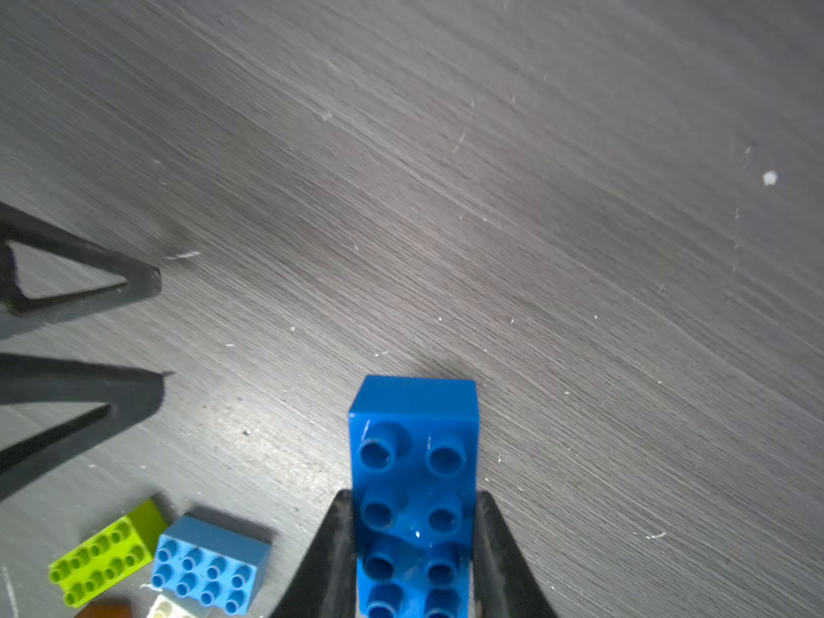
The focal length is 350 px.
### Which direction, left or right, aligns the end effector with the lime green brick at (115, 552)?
left

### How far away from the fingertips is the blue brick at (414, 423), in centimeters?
3.2 centimeters

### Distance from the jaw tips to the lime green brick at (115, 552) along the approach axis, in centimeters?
6.7 centimeters

